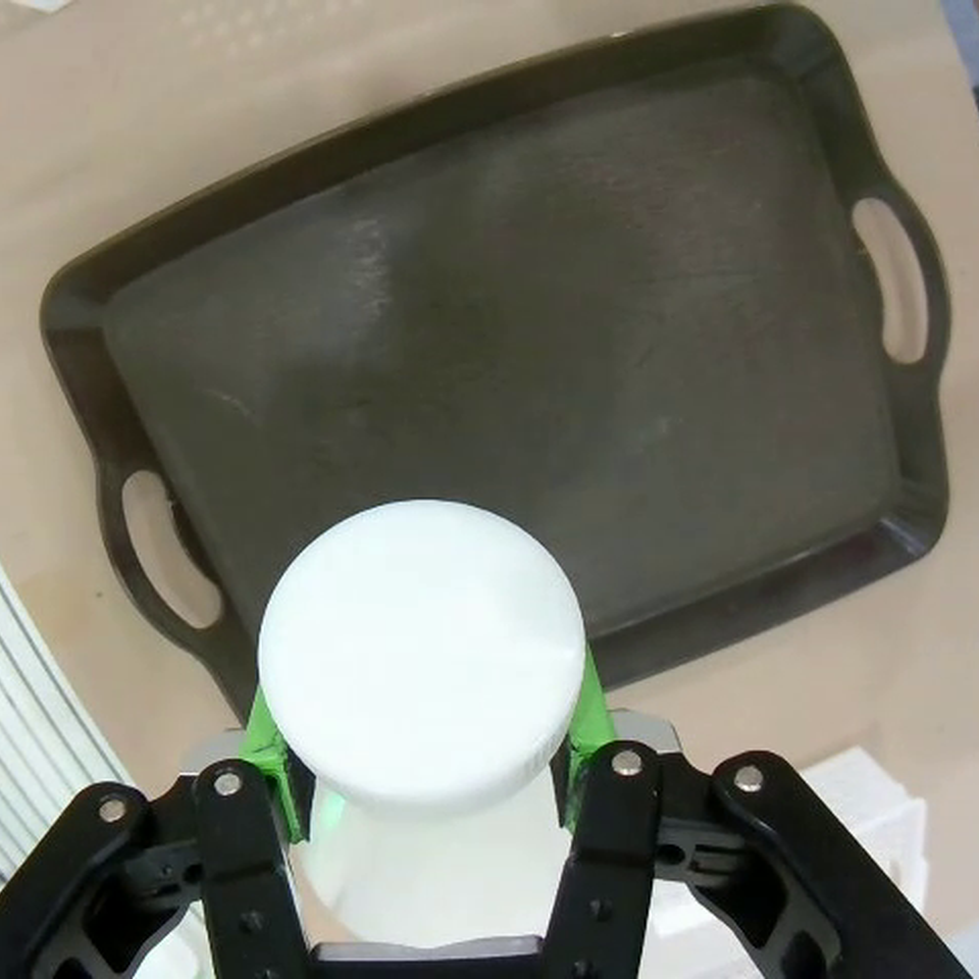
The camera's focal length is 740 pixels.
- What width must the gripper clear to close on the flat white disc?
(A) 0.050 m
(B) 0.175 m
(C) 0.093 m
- A
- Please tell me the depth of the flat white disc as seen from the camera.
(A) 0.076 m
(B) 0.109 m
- B
